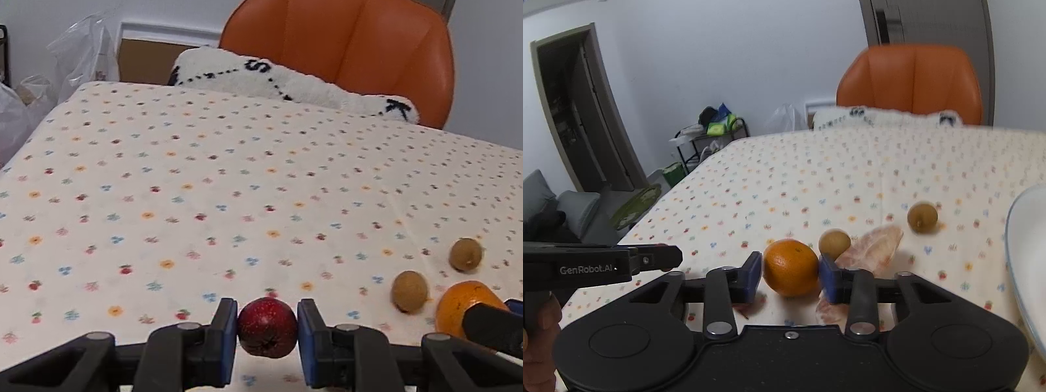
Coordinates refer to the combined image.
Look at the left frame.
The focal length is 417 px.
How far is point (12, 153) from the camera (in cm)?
126.7
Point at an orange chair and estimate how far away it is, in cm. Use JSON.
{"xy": [344, 44], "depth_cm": 81.6}
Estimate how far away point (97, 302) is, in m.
0.22
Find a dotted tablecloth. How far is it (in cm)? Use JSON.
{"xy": [218, 184], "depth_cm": 33.5}
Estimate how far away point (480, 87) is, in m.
1.42
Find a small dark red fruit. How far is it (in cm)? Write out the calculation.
Position in the image: (267, 327)
Edge pixels: (267, 296), (267, 357)
Size in pixels = 357 - 296 = 61 px
Real size ≈ 2.2 cm
Distance = focal length × real size / size in pixels = 417 × 2.2 / 61 = 15.0 cm
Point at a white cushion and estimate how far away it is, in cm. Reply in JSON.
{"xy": [291, 83], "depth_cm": 75.1}
